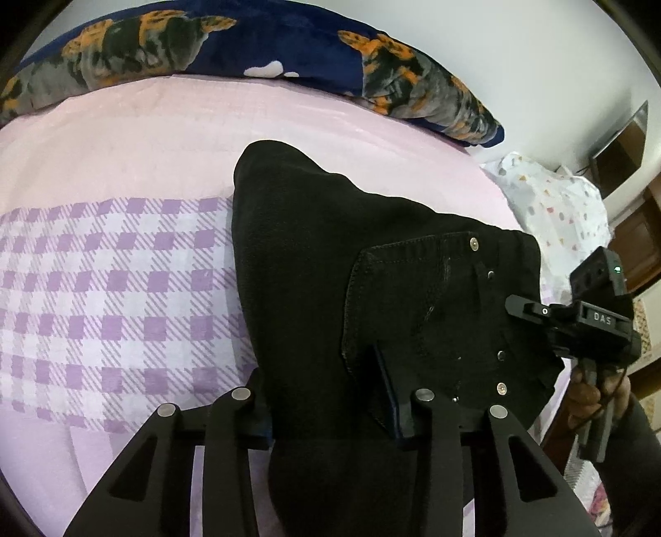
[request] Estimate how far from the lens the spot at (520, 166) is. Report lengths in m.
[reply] 0.641
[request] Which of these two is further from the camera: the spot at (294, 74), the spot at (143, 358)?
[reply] spot at (294, 74)
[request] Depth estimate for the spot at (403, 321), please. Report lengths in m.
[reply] 0.128
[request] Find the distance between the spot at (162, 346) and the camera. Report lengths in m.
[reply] 0.101
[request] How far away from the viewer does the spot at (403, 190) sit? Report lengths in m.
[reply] 0.253
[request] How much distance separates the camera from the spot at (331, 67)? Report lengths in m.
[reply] 0.250
